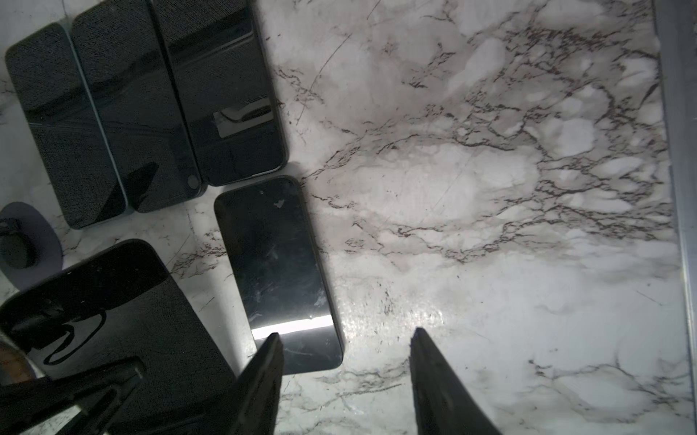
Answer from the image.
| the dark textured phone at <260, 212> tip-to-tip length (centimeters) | 14.6 |
